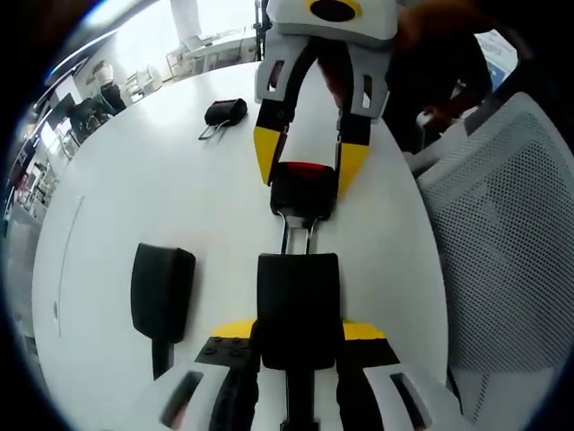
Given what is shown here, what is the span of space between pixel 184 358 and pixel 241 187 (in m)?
0.161

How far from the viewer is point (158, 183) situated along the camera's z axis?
177 millimetres

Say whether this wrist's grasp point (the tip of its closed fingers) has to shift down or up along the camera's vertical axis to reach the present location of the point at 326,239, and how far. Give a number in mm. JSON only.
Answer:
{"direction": "up", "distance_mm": 50}

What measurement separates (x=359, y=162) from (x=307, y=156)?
2.70 inches

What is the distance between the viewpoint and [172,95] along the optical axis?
30.1cm

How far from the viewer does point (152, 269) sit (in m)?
0.107

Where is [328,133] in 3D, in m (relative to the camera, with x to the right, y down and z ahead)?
(0.039, -0.113, 0.202)

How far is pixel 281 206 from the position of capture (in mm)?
145

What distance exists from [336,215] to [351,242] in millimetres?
27

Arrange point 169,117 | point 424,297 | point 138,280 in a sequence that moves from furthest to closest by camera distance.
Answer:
point 169,117
point 424,297
point 138,280

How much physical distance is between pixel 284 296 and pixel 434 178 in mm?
196

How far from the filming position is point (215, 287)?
0.131m

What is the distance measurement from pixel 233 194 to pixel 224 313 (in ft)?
0.341

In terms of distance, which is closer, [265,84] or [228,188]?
[265,84]

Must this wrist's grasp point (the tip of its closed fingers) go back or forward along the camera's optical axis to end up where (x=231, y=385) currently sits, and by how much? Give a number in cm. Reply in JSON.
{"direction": "back", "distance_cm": 7.1}

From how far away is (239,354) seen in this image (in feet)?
0.207

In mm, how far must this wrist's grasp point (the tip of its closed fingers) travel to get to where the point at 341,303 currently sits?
31

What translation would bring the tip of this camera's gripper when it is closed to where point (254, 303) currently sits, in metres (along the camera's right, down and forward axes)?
(-0.034, -0.005, 0.012)

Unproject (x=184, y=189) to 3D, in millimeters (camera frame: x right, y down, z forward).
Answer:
(-117, -40, 171)

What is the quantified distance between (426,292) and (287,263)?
0.121 meters

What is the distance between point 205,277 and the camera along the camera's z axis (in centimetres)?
13.5

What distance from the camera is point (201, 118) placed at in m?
0.229

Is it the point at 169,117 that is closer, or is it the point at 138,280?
the point at 138,280

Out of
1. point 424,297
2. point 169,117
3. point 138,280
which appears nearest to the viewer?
point 138,280

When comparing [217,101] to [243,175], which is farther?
[217,101]

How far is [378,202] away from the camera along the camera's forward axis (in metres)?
0.162

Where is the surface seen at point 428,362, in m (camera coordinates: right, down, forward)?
(0.111, 0.112, 0.100)
